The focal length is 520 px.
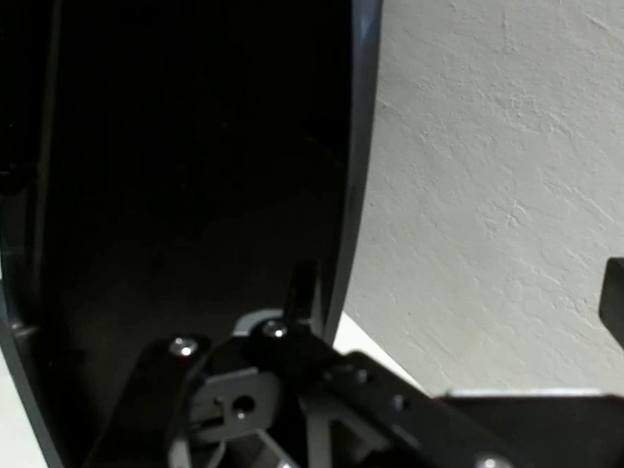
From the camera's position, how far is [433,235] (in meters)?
0.518

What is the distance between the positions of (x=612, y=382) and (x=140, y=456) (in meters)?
0.438

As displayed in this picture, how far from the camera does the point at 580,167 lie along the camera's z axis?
39.8 cm

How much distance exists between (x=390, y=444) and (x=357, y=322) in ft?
1.802

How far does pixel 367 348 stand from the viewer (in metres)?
0.594

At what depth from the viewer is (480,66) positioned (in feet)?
1.467

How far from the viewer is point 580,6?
0.376 meters

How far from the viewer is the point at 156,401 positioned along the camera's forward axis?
9.5 cm

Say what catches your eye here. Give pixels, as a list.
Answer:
- lid (197, 153)

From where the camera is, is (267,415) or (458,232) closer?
(267,415)

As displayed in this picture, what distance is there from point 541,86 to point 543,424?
0.389 meters

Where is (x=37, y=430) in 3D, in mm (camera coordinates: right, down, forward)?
(-206, 149, 421)

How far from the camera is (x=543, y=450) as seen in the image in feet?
0.262

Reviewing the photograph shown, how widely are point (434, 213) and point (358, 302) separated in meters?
0.158

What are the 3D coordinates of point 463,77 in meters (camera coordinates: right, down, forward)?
(0.139, -0.143, 0.461)

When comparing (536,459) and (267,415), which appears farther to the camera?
(267,415)

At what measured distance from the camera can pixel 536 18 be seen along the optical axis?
1.319 ft

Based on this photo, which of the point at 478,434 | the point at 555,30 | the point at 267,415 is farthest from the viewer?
the point at 555,30
